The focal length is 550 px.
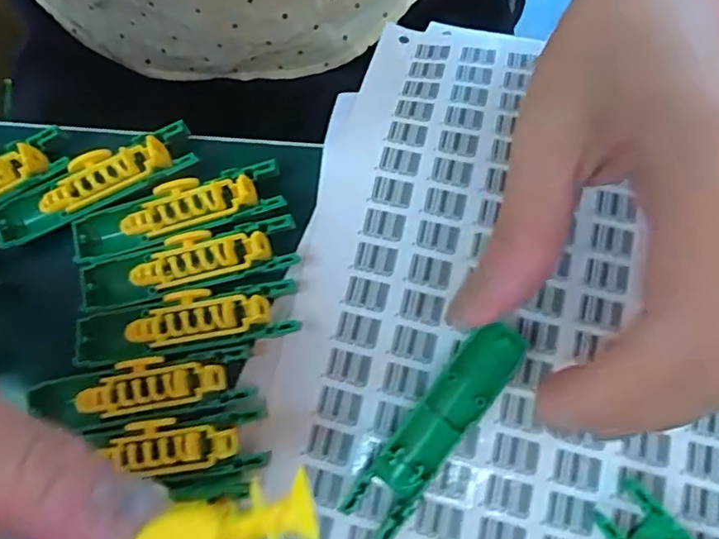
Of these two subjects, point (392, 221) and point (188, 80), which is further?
point (188, 80)

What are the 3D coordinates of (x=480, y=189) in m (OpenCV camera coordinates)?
(0.045, -0.030, 0.202)

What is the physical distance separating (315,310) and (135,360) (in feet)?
0.208

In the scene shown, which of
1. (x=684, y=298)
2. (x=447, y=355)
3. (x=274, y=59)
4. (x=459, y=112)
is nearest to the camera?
(x=684, y=298)

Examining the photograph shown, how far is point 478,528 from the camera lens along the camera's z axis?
0.184m

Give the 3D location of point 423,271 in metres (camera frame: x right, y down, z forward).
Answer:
(0.023, 0.000, 0.198)

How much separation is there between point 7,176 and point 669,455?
252mm

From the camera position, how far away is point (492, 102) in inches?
8.56

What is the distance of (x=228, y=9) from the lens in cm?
30.6

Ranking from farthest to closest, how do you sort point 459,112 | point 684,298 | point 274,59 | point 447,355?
point 274,59 → point 459,112 → point 447,355 → point 684,298

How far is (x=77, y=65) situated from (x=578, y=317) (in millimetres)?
364

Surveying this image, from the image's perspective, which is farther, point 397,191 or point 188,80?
point 188,80

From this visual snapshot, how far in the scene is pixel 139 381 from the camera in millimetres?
189

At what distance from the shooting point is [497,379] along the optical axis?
0.183 m

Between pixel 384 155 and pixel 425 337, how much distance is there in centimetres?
7.0

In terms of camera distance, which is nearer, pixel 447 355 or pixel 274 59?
pixel 447 355

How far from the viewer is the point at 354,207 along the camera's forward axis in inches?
8.09

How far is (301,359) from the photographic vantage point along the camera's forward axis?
0.197 m

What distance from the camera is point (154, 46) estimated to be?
1.157 feet

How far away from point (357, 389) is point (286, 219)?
6.4 centimetres

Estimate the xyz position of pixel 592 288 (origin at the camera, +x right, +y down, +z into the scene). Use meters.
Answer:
(0.082, 0.006, 0.193)

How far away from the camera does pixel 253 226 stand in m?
0.196

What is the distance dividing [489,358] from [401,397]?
3.3 cm
